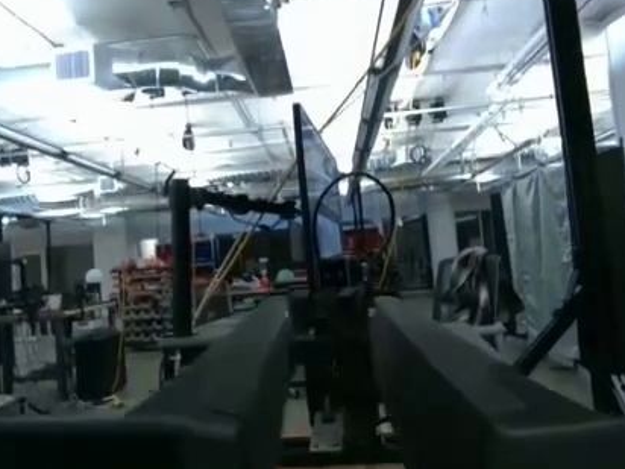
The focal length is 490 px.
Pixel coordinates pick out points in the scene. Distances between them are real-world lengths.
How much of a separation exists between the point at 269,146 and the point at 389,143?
1.312 meters

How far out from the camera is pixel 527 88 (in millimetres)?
4688

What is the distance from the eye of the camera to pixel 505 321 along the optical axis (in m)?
2.642

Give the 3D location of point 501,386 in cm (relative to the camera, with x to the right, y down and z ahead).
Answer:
(2.5, 2.0, 6.7)

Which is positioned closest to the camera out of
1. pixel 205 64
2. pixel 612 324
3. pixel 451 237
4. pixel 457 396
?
pixel 457 396

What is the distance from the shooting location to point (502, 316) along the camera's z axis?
2.637 metres

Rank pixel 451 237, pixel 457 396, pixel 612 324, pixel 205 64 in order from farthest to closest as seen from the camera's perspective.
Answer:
1. pixel 451 237
2. pixel 205 64
3. pixel 612 324
4. pixel 457 396

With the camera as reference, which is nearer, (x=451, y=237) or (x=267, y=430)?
(x=267, y=430)

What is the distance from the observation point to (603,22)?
4.020 metres

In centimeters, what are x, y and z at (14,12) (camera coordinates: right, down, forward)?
(-194.1, -144.1, 305.6)

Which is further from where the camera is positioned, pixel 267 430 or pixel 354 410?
pixel 354 410

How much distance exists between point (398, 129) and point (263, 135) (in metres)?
1.466

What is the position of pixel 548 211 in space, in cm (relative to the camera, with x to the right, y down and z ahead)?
(200.2, -19.4, 427.9)

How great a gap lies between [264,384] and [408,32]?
266.6 centimetres

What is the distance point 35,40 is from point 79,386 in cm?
270.6

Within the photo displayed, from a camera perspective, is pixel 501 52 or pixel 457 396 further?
pixel 501 52

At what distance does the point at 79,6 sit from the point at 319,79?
1.982 metres

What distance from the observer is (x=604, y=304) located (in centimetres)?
72.7

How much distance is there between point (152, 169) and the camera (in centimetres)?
523.3

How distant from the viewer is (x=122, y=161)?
506.5 cm

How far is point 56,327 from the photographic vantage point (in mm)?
4176

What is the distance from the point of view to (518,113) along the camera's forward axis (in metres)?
5.099

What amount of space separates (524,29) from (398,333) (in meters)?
4.510
